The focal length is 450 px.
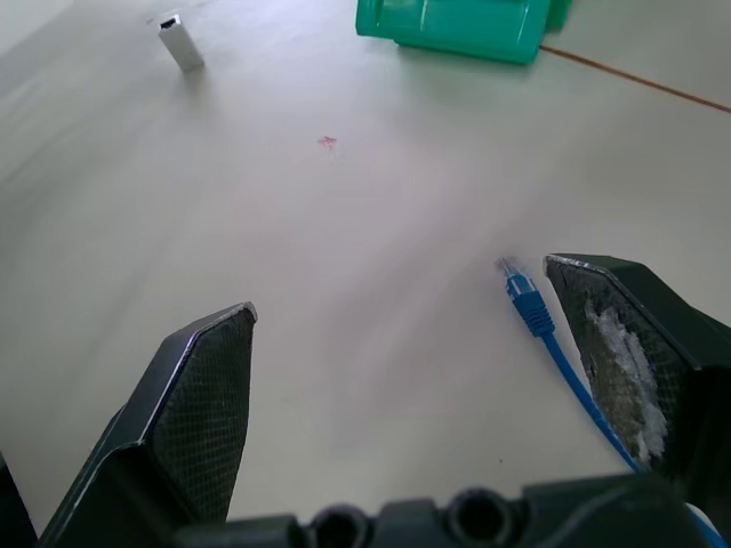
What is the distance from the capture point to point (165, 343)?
0.259 ft

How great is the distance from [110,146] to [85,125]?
0.04 m

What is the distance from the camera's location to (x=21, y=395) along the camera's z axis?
0.800ft

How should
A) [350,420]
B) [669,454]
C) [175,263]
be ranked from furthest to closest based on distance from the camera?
[175,263] → [350,420] → [669,454]

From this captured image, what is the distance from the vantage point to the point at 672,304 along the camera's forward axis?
0.219 ft

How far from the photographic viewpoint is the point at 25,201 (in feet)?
1.01

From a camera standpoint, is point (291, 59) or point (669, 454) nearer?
point (669, 454)

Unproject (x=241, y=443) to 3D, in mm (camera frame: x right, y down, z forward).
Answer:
(-22, 31, 83)

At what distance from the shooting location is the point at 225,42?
1.197ft

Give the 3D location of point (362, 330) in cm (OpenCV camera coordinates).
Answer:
(0.1, 2.6, 20.9)

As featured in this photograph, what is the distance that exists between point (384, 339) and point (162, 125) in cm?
23.8

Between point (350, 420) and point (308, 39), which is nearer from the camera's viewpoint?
point (350, 420)

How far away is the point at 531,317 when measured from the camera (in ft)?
0.65

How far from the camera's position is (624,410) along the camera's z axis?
0.07m

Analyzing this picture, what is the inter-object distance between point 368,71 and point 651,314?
29.0 centimetres

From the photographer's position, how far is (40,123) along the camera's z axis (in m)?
0.35

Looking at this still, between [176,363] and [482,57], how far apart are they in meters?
0.28

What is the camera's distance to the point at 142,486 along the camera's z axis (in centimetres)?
6.1

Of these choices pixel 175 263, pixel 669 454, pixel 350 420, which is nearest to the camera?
pixel 669 454

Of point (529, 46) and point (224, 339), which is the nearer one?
point (224, 339)

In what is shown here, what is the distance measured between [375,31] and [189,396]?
0.977ft

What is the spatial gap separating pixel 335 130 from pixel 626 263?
238 mm

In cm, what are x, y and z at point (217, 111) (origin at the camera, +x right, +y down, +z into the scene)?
(-10.2, -11.7, 32.2)
